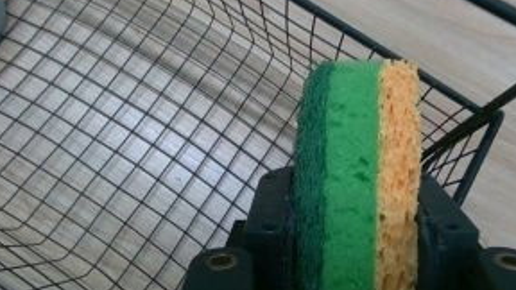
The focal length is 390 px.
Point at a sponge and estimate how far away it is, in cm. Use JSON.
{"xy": [357, 142], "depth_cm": 8.0}
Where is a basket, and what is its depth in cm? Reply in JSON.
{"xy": [111, 133], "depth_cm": 20.0}
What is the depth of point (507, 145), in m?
0.218
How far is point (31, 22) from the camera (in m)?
0.212
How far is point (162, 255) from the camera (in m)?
0.187
